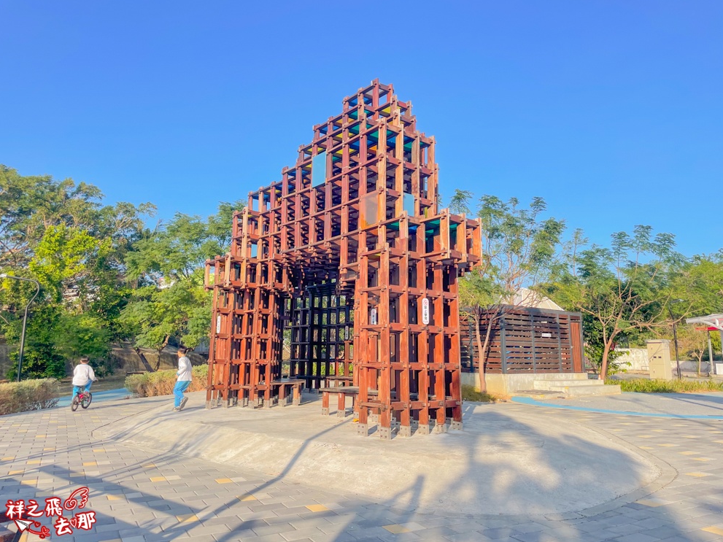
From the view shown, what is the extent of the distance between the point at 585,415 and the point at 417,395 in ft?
25.3

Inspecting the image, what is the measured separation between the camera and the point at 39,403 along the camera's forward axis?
1577cm

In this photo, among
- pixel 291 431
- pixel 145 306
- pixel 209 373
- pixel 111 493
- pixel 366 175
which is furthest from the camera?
pixel 145 306

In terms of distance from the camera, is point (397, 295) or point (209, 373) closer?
point (397, 295)

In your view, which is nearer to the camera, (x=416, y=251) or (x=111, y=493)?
(x=111, y=493)

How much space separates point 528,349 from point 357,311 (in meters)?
14.8

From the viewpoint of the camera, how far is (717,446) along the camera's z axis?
9616 mm

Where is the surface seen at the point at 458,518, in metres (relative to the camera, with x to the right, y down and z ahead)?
(1.12, 2.84, 5.26)

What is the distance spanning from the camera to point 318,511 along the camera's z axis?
5296 millimetres

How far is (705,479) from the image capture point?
22.9ft

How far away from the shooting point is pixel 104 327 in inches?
1264

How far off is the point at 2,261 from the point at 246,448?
120ft

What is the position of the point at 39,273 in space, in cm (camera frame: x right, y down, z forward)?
(-1836, 12, 2609)

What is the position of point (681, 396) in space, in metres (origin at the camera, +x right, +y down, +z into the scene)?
(13.86, 5.42, 19.80)

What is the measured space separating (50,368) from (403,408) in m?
26.5

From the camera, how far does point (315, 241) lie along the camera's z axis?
1214 centimetres

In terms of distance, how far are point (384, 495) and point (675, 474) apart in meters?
4.96

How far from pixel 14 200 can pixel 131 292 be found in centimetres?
1313

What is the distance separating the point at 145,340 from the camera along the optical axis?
2915 cm

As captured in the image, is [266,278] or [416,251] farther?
[266,278]

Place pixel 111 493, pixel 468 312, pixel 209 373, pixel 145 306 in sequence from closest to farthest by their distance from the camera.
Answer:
1. pixel 111 493
2. pixel 209 373
3. pixel 468 312
4. pixel 145 306

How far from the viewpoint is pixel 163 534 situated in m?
4.52

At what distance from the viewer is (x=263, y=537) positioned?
4.46 meters
